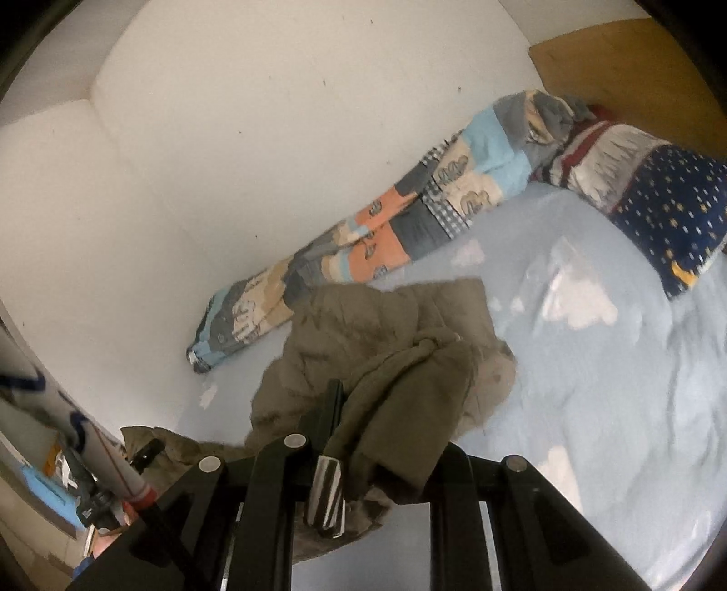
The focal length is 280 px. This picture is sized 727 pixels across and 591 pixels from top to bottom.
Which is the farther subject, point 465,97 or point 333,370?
point 465,97

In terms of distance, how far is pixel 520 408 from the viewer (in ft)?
0.945

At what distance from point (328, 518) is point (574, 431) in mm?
296

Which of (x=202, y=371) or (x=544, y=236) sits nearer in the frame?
(x=544, y=236)

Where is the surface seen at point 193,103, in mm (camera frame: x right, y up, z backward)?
(-796, 1007, -871)

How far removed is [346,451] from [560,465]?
0.894 feet

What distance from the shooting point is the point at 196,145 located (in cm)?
101.1

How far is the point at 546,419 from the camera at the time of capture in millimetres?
252

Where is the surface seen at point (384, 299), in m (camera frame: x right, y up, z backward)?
(0.042, 0.024, -0.467)

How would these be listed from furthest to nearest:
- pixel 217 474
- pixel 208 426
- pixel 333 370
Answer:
1. pixel 208 426
2. pixel 333 370
3. pixel 217 474

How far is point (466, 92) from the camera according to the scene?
0.796 m

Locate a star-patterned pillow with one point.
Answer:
(673,205)

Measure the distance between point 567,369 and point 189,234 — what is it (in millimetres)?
1700

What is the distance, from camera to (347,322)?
1.531 feet

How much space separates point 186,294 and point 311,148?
3.062 feet

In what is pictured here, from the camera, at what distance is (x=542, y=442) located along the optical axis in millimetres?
236

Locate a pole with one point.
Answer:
(99, 452)

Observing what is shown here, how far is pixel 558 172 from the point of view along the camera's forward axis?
53.4 centimetres

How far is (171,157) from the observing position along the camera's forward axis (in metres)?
1.041

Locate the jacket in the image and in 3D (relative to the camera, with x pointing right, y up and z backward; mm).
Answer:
[391, 318], at (50, -7, -435)
